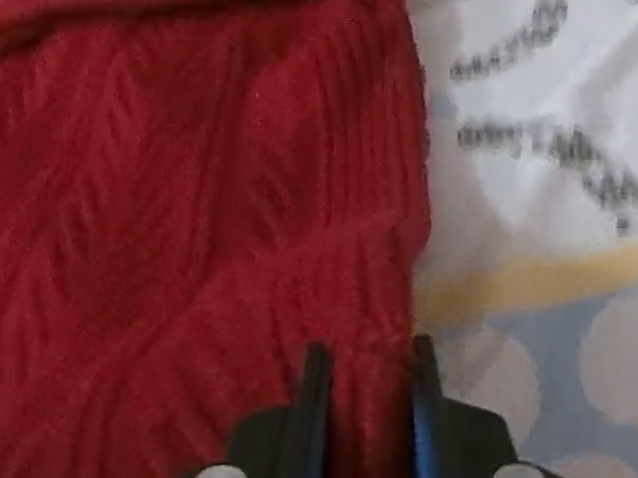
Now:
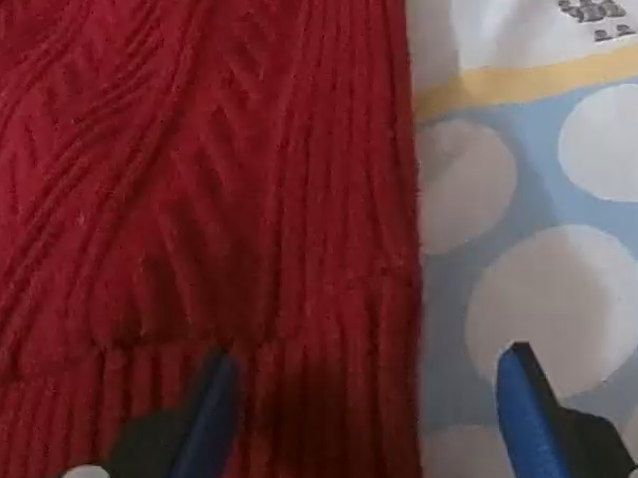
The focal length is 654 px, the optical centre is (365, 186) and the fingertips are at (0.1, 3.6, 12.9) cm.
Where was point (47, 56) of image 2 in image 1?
[46, 189]
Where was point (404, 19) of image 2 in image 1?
[426, 195]
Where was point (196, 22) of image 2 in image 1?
[209, 182]
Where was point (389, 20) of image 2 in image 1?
[411, 202]
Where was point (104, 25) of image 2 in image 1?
[107, 162]
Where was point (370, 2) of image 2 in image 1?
[392, 179]
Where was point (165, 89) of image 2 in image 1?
[179, 263]
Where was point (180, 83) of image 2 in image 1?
[195, 258]
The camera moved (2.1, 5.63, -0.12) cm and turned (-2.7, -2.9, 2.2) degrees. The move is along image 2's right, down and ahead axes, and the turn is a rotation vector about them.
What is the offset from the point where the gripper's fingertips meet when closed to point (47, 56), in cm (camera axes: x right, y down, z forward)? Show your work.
Match in image 1: (46, 189)
Lens distortion: too large to triangulate
Depth by eye: about 27.1 cm
Right of the camera: about -14.6 cm
Down from the camera: about -5.9 cm
Offset = (right, down, depth) - fingertips = (-14.6, -5.9, 27.1) - (0.1, 3.6, 12.9) = (-14.7, -9.5, 14.2) cm
Between the fingers? no
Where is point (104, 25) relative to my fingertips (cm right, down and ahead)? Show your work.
Match in image 1: (107, 162)
Lens distortion: too large to triangulate
Depth by eye: about 27.8 cm
Right of the camera: about -12.0 cm
Down from the camera: about -7.4 cm
Offset = (right, down, depth) - fingertips = (-12.0, -7.4, 27.8) - (0.1, 3.6, 12.9) = (-12.1, -11.0, 14.9) cm
Between the fingers? no
